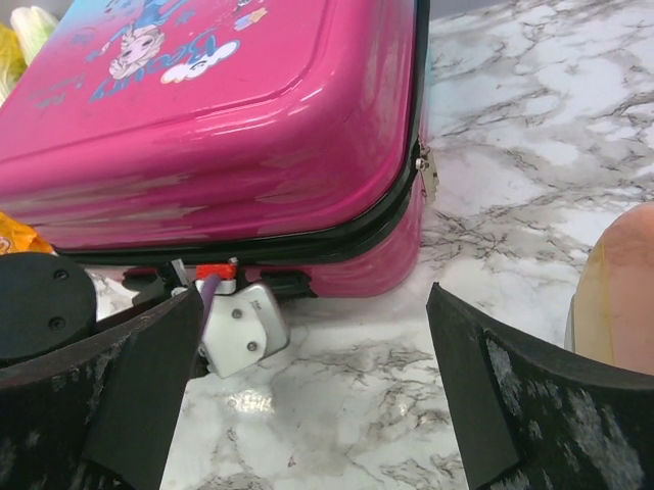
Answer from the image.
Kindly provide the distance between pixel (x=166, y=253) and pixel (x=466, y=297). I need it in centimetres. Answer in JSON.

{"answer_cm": 26.8}

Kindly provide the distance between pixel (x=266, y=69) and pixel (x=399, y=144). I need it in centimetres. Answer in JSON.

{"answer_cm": 10.5}

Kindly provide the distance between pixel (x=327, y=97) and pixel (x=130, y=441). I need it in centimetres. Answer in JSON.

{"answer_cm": 17.9}

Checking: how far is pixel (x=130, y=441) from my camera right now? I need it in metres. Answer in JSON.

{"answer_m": 0.098}

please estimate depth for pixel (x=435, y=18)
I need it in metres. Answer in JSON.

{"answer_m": 0.583}

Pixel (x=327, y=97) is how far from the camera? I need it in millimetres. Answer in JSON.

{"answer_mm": 214}

